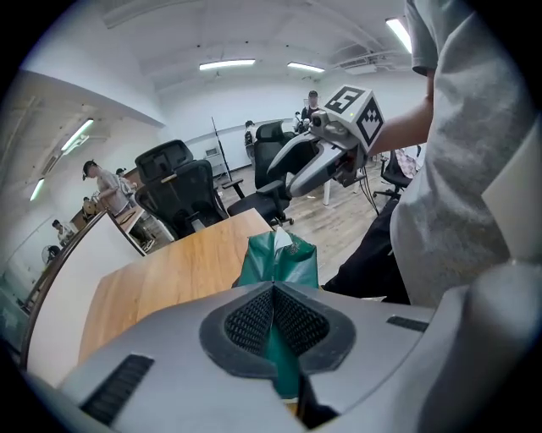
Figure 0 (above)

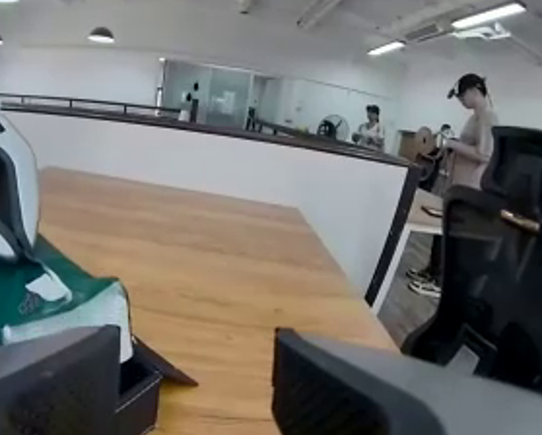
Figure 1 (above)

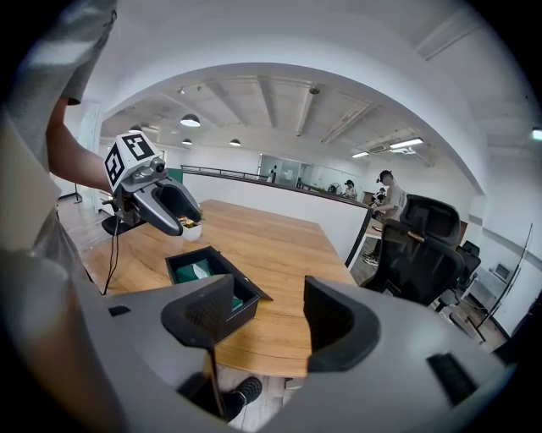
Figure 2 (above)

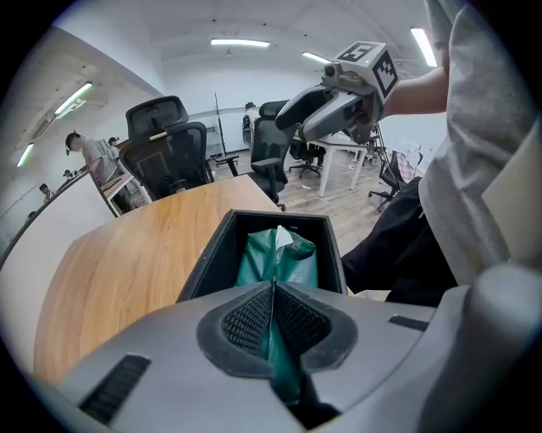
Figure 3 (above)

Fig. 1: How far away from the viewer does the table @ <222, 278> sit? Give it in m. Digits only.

0.57

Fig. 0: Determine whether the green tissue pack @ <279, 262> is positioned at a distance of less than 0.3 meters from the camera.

Yes.

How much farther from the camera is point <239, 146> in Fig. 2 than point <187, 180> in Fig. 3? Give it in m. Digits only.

4.69

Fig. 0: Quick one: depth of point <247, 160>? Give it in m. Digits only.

4.08

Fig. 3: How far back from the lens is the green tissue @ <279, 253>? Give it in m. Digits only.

0.13

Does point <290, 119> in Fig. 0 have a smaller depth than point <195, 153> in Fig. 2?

Yes.

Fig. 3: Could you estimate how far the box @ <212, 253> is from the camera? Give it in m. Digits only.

0.12

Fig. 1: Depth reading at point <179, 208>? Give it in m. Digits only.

0.87

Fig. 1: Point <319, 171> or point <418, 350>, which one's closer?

point <418, 350>

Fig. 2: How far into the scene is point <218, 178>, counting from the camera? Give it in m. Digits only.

1.09

